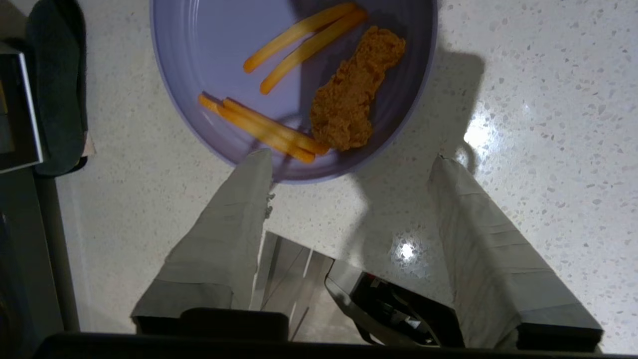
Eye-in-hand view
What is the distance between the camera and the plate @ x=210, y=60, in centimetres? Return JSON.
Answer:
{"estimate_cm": 23.3}
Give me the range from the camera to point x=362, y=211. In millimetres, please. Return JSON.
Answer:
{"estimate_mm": 254}
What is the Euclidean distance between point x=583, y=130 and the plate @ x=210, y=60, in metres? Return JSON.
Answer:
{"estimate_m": 0.253}
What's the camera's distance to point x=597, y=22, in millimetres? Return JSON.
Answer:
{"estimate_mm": 181}
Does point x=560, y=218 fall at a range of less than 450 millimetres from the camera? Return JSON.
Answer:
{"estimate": true}
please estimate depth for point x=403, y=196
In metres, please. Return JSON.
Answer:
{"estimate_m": 0.243}
